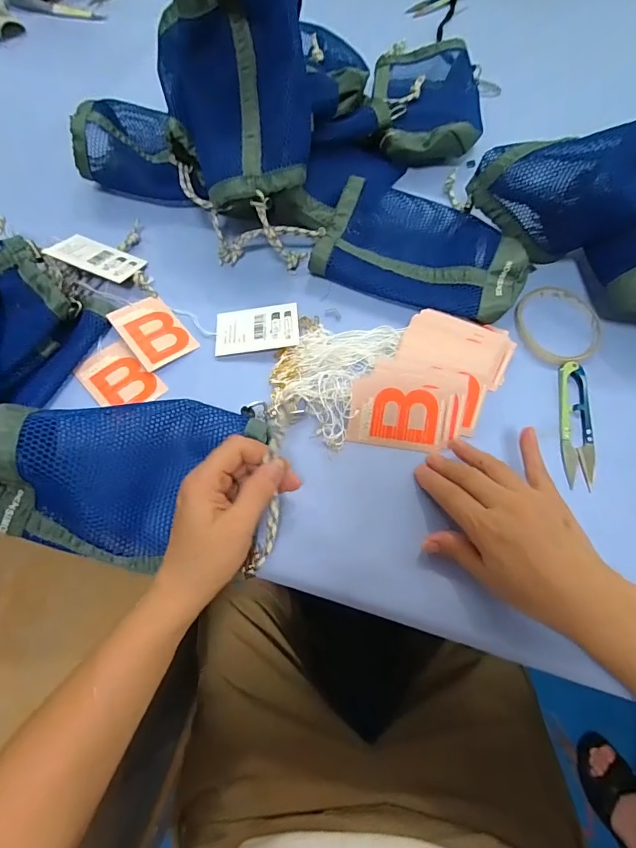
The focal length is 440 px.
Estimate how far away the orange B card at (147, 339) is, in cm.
42.4
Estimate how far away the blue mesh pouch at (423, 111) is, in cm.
56.4
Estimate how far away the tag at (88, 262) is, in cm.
44.6
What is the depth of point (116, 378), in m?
0.401
